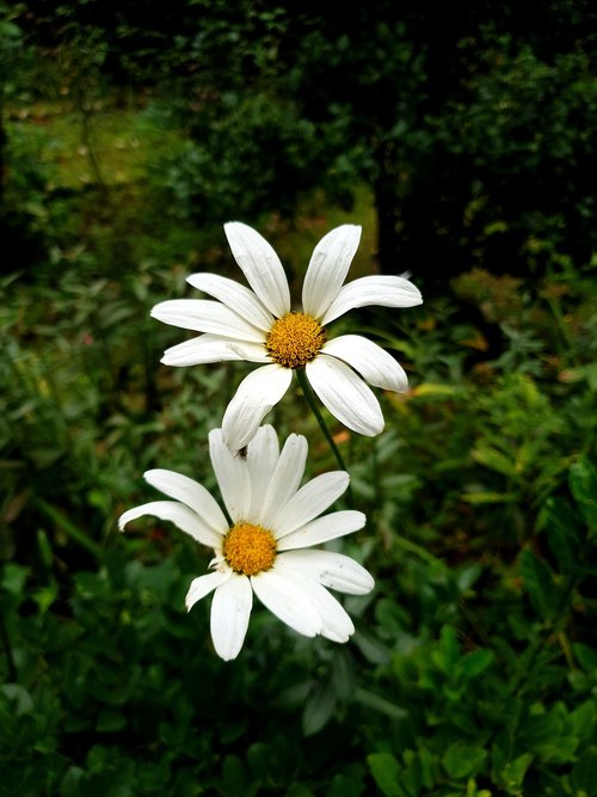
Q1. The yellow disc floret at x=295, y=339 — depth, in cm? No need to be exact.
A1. Its depth is about 29cm.

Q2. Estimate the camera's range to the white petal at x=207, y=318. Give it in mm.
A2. Approximately 286mm.

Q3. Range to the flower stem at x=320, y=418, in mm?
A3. I'd say 273mm.

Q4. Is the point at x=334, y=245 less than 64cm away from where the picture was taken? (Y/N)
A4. Y.

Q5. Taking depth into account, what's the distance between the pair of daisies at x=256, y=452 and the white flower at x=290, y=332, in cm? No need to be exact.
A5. 3cm or so.

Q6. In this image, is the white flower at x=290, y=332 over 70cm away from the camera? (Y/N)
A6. N.

